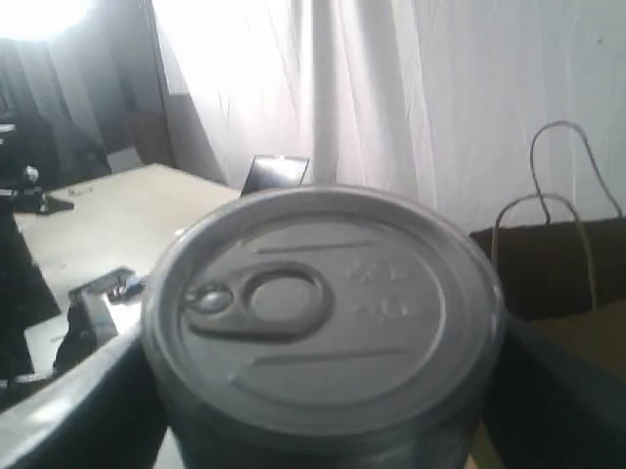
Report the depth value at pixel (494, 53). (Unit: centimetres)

Around 89.5 centimetres

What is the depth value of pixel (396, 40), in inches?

Around 42.6 inches

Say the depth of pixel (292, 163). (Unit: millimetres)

Around 1477 millimetres

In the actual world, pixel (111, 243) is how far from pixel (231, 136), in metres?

Around 0.740 metres

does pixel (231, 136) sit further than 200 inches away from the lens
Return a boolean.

False

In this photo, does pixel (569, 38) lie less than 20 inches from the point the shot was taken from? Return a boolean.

False

